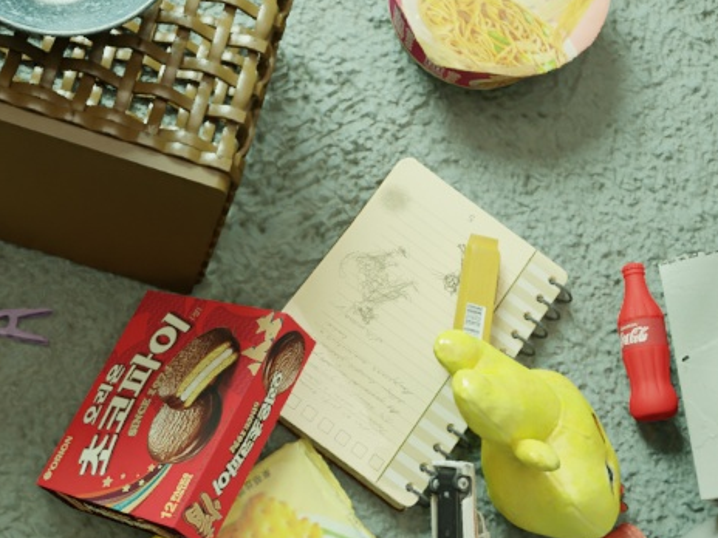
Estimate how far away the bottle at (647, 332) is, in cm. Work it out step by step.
Endpoints: (633, 262), (656, 421)
Physical size ≈ 12.1 cm
Size in the image = √((656 − 633)² + (421 − 262)²) = 161 px
Focal length ≈ 1420 px
Distance from the camera = focal length × physical size / size in the image = 1420 × 12.1 / 161 = 106.7 cm
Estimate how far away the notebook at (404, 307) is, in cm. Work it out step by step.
Endpoints: (491, 215), (319, 449)
Physical size ≈ 21.1 cm
Size in the image = √((491 − 319)² + (449 − 215)²) = 290 px
Distance from the camera = focal length × physical size / size in the image = 1420 × 21.1 / 290 = 103.3 cm
